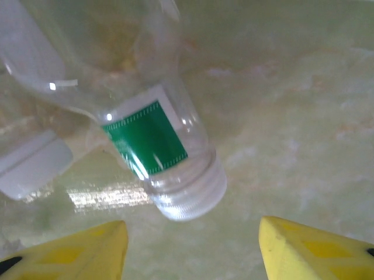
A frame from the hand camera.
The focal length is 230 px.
Checking: how far is the green-label bottle @ (166, 143) from the spot at pixel (286, 48) (inches)? Round it. Number only.
4

The green-label bottle @ (166, 143) is it farther from camera than the spot at pixel (259, 172)? Answer yes or no.
No.

What distance separates the spot at pixel (323, 29) from the spot at pixel (302, 123) (inches)? Round it. Number only.
2

nearer the camera? the spot at pixel (183, 146) or the spot at pixel (193, 28)
spot at pixel (183, 146)

